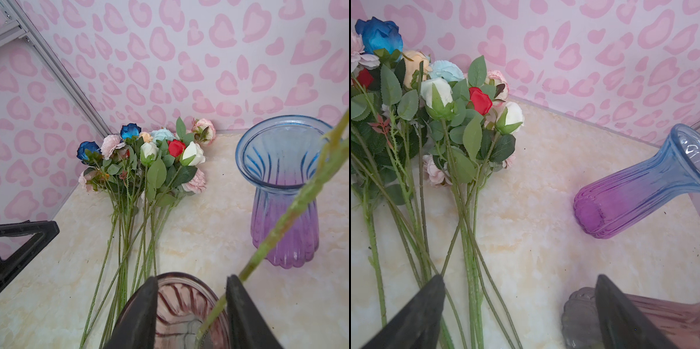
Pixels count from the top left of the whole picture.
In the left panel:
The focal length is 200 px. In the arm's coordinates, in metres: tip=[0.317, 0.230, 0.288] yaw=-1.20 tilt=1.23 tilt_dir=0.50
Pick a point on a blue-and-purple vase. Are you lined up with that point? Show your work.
Blue-and-purple vase: pixel (283, 193)
Going straight down, the gripper lands at: (252, 339)
Gap right in the image ≈ 0.070 m
Gap up in the image ≈ 0.082 m
Image right, in the arm's axes = (cos(yaw), sin(yaw)) = (cos(-1.20), sin(-1.20)) = (0.362, -0.932)
Image up, in the arm's axes = (-sin(yaw), cos(yaw)) = (0.932, 0.362)
Move = gap right · image right + gap up · image up = 0.070 · (0.362, -0.932) + 0.082 · (0.932, 0.362) = (0.102, -0.036) m
Target = tip + move = (0.317, 0.230) + (0.102, -0.036) = (0.419, 0.194) m
Distance to move = √(0.102² + (-0.036)²) = 0.108 m
Lined up (within 0.02 m)? 0.108 ≥ 0.02, so no
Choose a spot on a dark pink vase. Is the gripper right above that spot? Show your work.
Dark pink vase: pixel (178, 305)
Going straight down, the gripper lands at: (252, 339)
Gap right in the image ≈ -0.042 m
Gap up in the image ≈ 0.011 m
Image right, in the arm's axes = (cos(yaw), sin(yaw)) = (cos(-1.20), sin(-1.20)) = (0.362, -0.932)
Image up, in the arm's axes = (-sin(yaw), cos(yaw)) = (0.932, 0.362)
Move = gap right · image right + gap up · image up = -0.042 · (0.362, -0.932) + 0.011 · (0.932, 0.362) = (-0.005, 0.043) m
Target = tip + move = (0.317, 0.230) + (-0.005, 0.043) = (0.312, 0.273) m
Distance to move = √((-0.005)² + 0.043²) = 0.043 m
Lined up (within 0.02 m)? 0.043 ≥ 0.02, so no
